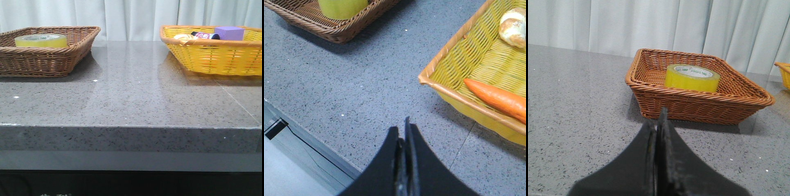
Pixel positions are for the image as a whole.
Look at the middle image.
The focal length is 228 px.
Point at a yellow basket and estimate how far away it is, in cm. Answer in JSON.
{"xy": [447, 63], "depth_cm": 34.5}
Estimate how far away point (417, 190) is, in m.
0.064
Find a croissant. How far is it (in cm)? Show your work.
Location: (521, 21)
Opposite edges: (524, 8), (524, 47)
Apparent size = 47 − 8 = 39 px
True size ≈ 7.5 cm
Depth = focal length × true size / apparent size = 228 × 7.5 / 39 = 43.8 cm
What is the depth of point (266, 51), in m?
0.467
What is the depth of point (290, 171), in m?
1.122
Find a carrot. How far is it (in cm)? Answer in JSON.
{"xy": [508, 102], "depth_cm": 31.5}
